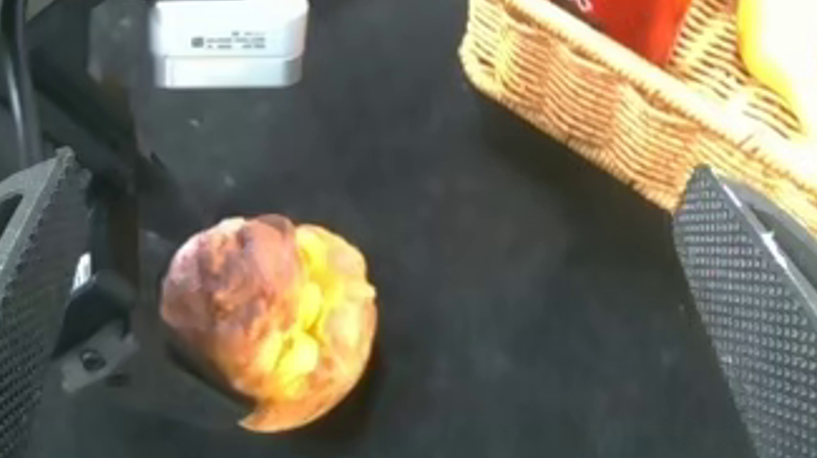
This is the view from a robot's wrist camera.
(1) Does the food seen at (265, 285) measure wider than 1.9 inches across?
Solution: Yes
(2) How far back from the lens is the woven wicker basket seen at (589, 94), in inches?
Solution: I'd say 12.1 inches.
